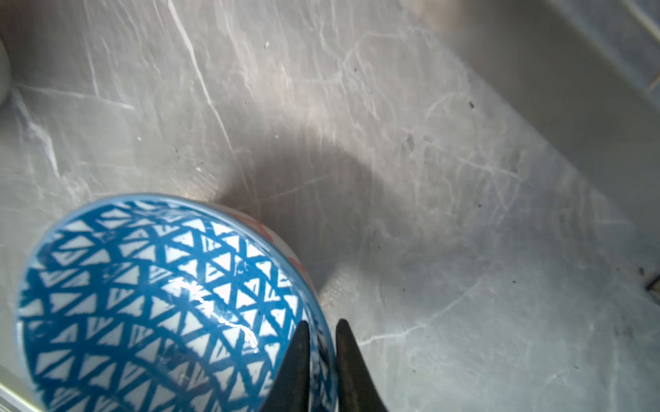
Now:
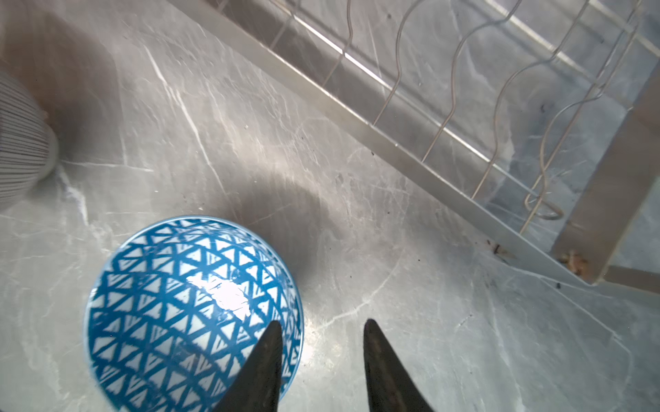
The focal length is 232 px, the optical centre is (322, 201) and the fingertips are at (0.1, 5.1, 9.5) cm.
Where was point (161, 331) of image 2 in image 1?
[144, 332]
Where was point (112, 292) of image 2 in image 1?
[59, 291]
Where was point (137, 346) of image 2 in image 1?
[108, 355]
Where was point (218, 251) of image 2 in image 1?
[217, 236]
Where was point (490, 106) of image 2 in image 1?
out of view
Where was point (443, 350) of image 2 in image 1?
[521, 402]
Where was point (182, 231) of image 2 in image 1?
[147, 214]
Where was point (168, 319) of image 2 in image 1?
[151, 316]
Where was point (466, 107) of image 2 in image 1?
out of view
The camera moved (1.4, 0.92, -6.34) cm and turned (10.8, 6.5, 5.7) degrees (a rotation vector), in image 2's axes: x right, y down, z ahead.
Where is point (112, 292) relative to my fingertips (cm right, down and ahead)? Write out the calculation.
Same point in image 1: (59, 291)
Lens distortion: small
With the camera's turn undone = (59, 291) rotated by (-10.8, -6.5, -5.7) degrees = (-35, 404)
Shift in x = -35 - 112 = -147 px
Pixels from centre = -35 - 322 = -357 px
Depth = (focal length * move right - pixels from centre * move ahead) / shift = (232 * 1.4 - (-357) * (-6.34)) / (-147) = (324.8 - 2263.38) / (-147) = -1938.58 / (-147) = 13.2 cm
Right of the camera: about -12.0 cm
Down from the camera: about 4.8 cm
From the fingertips = (right, down, depth) - fingertips = (-12.0, 4.8, 13.2) - (0.1, 5.1, 9.5) = (-12.1, -0.3, 3.7) cm
Between the fingers? no
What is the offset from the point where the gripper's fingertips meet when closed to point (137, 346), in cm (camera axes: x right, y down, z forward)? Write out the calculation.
Same point in image 1: (108, 355)
Lens distortion: small
With the camera's turn undone = (108, 355) rotated by (-10.8, -6.5, -5.7) degrees = (28, 489)
Shift in y = 489 - 346 = 143 px
Pixels from centre = 489 - 201 = 288 px
Depth = (focal length * move down - pixels from centre * move ahead) / shift = (232 * 0.92 - 288 * (-6.34)) / 143 = (213.44 - (-1825.92)) / 143 = 2039.36 / 143 = 14.3 cm
Right of the camera: about -11.5 cm
Down from the camera: about 8.4 cm
From the fingertips = (right, down, depth) - fingertips = (-11.5, 8.4, 14.3) - (0.1, 5.1, 9.5) = (-11.6, 3.3, 4.8) cm
Between the fingers? no
